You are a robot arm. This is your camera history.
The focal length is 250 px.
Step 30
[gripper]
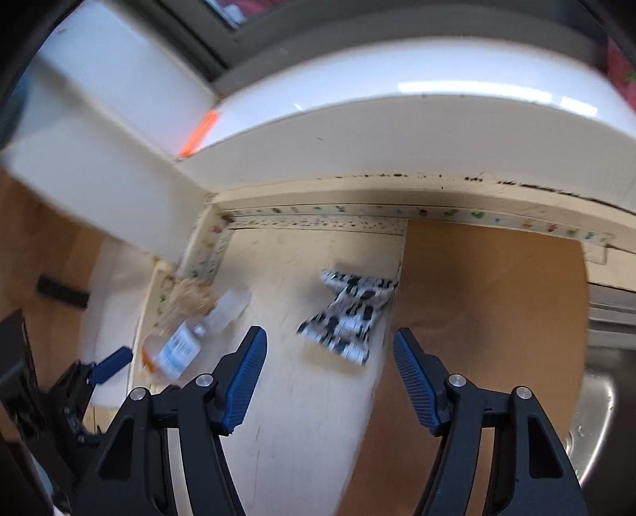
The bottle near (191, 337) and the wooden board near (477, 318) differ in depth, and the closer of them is the wooden board.
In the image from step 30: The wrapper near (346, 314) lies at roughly 7 inches from the camera.
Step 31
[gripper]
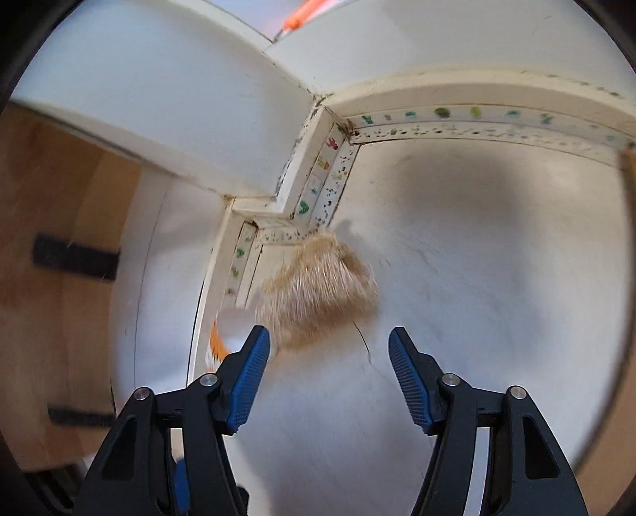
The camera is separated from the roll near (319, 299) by 6 inches.
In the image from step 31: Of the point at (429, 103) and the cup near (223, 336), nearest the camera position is the point at (429, 103).
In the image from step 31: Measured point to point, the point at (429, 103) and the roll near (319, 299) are 6 inches apart.
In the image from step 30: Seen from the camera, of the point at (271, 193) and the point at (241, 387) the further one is the point at (271, 193).
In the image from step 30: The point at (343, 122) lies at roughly 5 inches from the camera.
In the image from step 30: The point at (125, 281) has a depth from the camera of 11 inches.
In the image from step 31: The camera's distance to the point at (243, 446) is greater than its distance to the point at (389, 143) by 2 inches.
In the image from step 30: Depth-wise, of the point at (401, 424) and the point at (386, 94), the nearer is the point at (386, 94).
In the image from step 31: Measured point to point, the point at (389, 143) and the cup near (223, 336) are 8 inches apart.
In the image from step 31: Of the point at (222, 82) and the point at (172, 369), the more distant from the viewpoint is the point at (172, 369).
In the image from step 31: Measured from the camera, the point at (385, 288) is 6 inches away.
